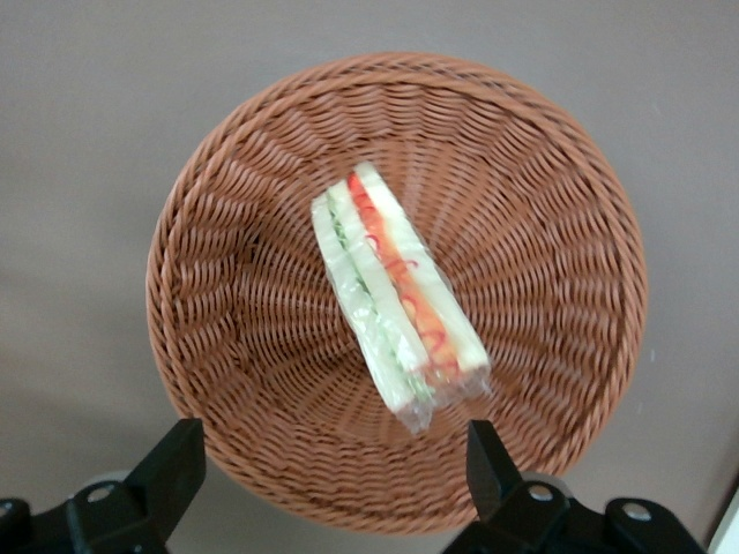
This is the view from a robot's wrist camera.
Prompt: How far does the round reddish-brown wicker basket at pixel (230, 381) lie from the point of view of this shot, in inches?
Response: 11.8 inches from the camera.

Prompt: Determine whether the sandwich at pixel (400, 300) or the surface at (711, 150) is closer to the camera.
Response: The sandwich at pixel (400, 300), it seems.

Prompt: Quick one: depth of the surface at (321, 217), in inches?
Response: 10.4 inches or so.

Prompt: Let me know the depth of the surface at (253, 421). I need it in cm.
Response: About 30.2 centimetres.

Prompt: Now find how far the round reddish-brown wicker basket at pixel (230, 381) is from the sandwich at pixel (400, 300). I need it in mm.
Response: Looks like 153 millimetres.

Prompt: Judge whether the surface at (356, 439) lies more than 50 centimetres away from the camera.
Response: No

